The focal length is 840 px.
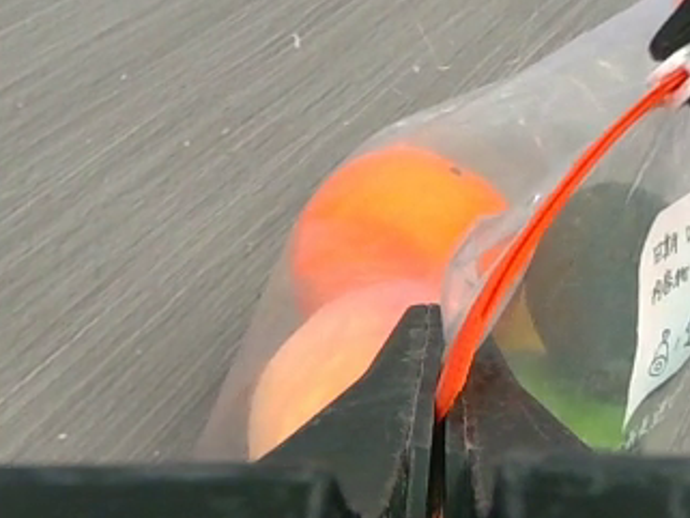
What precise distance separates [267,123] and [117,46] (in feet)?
0.314

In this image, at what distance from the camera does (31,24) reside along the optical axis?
47.3 cm

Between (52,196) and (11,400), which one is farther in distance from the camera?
(52,196)

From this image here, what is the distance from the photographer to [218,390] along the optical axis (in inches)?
13.97

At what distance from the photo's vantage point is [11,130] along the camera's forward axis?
0.426 m

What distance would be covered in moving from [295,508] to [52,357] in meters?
0.340

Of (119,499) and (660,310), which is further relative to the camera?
(660,310)

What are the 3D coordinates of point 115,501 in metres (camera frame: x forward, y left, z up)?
(0.035, 0.009, -0.010)

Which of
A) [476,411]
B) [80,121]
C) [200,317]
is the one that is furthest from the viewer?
[80,121]

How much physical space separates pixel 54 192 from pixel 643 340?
11.56 inches

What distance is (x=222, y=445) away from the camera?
1.100 feet

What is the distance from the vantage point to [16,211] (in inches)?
15.59

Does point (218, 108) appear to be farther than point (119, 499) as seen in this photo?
Yes

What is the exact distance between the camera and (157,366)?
0.358 metres

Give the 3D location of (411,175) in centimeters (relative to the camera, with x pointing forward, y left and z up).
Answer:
(27.2, -2.2, 2.7)

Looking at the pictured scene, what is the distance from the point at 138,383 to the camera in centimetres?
35.2

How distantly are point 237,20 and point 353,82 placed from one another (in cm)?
8.0

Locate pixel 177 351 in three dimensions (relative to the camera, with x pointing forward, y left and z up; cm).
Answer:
(36.3, 6.9, -3.8)

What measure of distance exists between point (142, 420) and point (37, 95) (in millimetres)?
190

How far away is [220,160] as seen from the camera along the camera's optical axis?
43.2 cm

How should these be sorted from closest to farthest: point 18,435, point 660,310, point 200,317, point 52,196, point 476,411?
point 476,411 → point 660,310 → point 18,435 → point 200,317 → point 52,196

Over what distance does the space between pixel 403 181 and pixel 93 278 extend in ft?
0.561

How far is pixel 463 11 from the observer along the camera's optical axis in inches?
21.46
